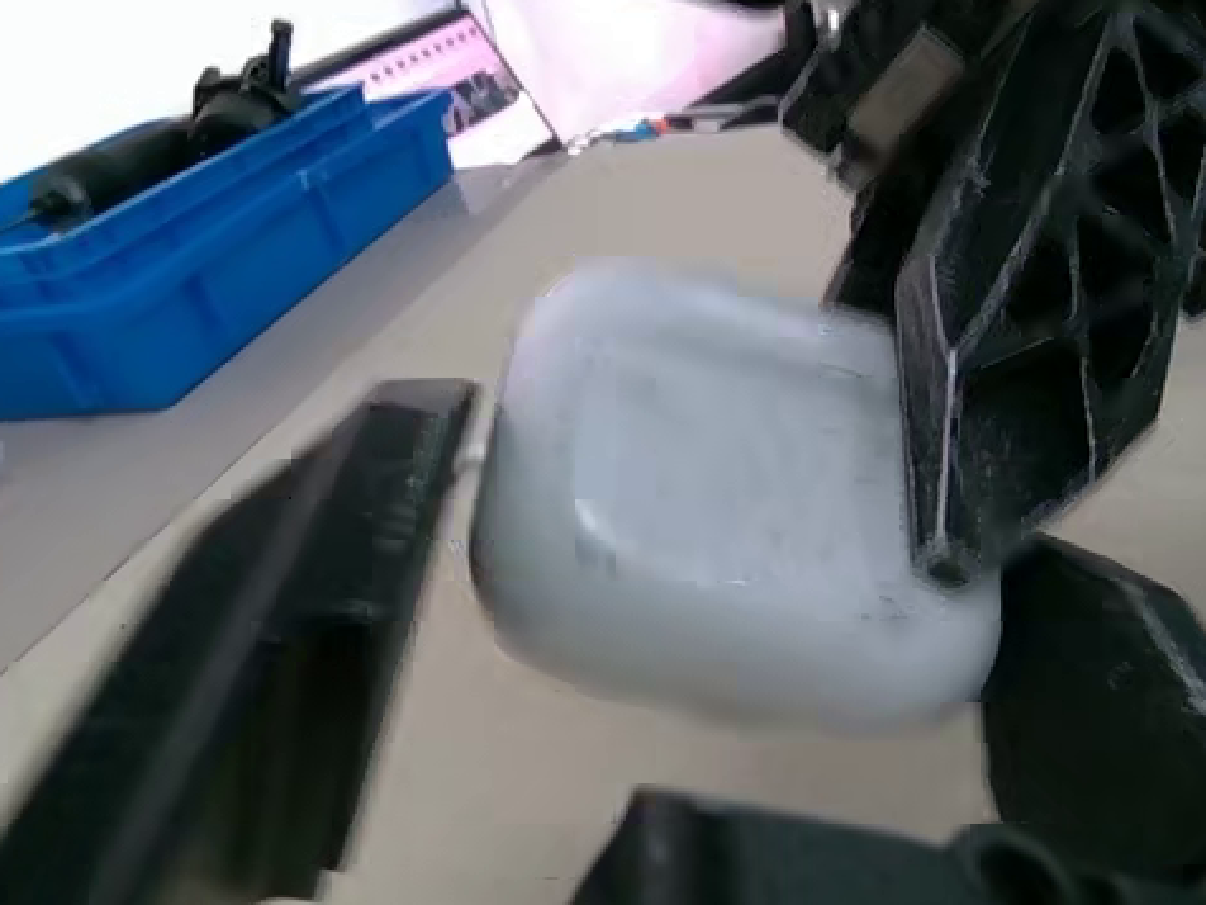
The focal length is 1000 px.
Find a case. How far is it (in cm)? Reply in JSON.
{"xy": [718, 510], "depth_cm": 8.4}
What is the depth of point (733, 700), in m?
0.085
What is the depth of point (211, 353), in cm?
48.3
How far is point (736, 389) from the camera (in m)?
0.091
